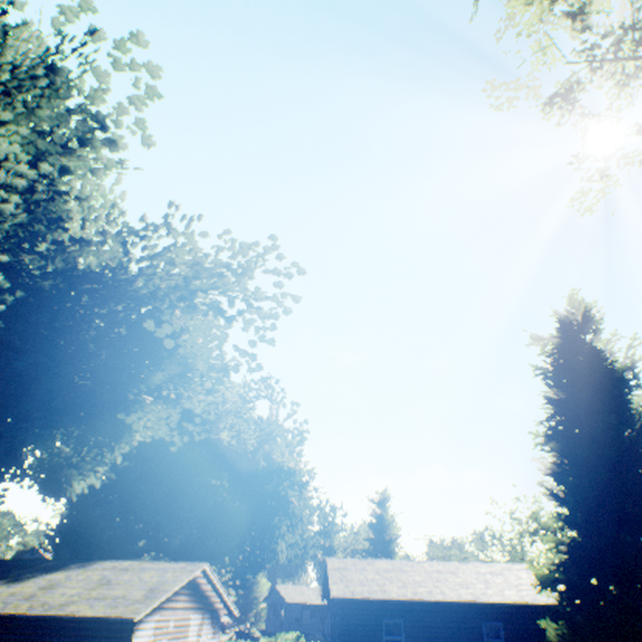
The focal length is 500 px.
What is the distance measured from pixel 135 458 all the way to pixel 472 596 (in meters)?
22.8

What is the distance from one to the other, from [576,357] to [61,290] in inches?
948

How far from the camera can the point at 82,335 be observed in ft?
63.7

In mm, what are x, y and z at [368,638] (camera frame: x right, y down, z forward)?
(2342, 15577, 22930)

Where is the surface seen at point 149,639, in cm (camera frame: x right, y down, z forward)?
(-670, 1257, 1862)

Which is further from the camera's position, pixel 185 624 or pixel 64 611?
pixel 185 624

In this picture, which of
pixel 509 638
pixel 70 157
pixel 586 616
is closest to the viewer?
pixel 70 157

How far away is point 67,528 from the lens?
41053mm

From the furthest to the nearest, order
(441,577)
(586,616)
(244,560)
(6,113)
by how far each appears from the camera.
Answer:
(244,560) > (441,577) > (586,616) > (6,113)

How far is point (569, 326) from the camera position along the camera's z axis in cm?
2801

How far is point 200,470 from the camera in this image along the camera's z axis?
107 feet

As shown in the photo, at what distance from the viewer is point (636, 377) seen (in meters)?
23.7

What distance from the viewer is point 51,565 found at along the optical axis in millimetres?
23328

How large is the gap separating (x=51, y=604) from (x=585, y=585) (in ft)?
73.7

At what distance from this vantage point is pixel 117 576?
21.4 meters

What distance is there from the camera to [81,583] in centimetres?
2042

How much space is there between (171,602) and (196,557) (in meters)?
21.0

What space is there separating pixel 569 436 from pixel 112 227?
2247 cm

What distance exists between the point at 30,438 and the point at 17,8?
1514cm

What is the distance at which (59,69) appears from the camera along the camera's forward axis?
1801 cm

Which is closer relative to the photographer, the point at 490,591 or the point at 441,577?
the point at 490,591

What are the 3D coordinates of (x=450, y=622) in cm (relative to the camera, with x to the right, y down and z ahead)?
(650, 1513, 2338)

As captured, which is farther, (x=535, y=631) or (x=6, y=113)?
(x=535, y=631)
